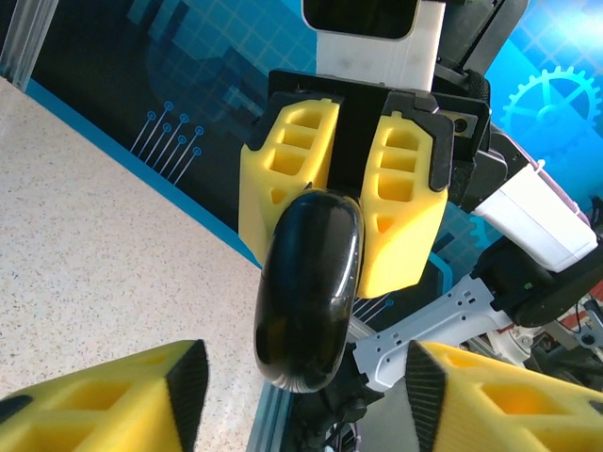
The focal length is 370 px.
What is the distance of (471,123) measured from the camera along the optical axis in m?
0.155

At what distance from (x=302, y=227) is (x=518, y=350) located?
1.452m

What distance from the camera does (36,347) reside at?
0.397 metres

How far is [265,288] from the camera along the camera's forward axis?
8.1 centimetres

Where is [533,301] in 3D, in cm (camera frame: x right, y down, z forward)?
(25.2, 8.3, 39.4)

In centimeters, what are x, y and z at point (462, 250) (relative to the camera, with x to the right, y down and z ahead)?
(33.3, 5.3, 75.8)

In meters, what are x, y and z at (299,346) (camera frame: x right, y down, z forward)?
(0.000, 0.025, 0.076)

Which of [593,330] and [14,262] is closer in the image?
[14,262]

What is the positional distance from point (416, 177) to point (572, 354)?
430.0cm

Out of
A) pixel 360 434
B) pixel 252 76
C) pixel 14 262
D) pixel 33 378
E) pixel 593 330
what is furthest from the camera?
pixel 593 330

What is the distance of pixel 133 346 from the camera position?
470mm

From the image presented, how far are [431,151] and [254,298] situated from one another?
0.605 meters

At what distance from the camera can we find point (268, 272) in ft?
0.266

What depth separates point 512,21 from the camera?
0.204 metres

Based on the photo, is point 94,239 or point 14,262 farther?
point 94,239

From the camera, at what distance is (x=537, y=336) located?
127.8 centimetres

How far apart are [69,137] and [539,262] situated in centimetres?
75.7

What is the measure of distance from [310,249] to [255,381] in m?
0.537

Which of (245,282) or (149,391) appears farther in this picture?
(245,282)

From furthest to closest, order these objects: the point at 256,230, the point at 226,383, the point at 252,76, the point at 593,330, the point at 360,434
the point at 593,330 → the point at 252,76 → the point at 360,434 → the point at 226,383 → the point at 256,230

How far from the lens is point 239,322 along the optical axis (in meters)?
0.621

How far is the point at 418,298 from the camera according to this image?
81.9cm

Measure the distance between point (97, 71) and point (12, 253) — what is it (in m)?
0.419
